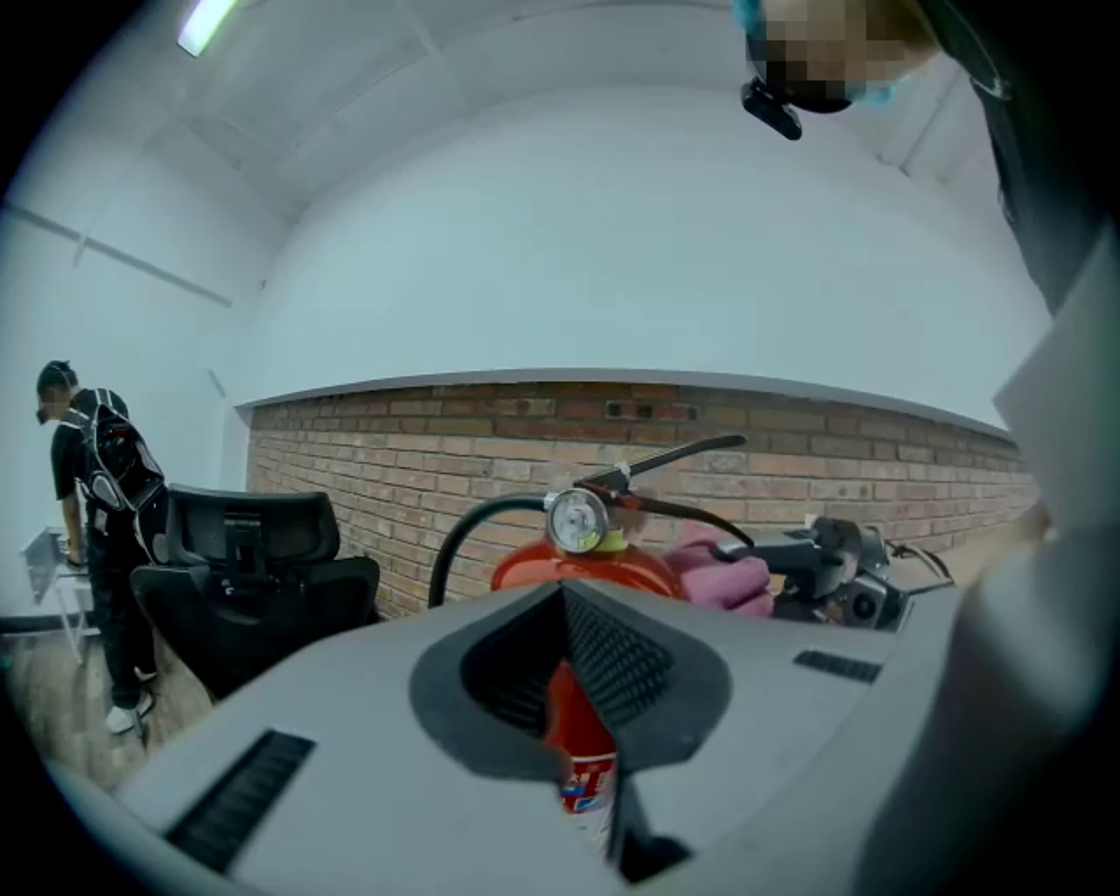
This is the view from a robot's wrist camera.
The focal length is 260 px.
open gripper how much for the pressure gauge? 3.4 centimetres
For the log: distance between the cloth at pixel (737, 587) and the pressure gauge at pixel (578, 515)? 12.4 centimetres
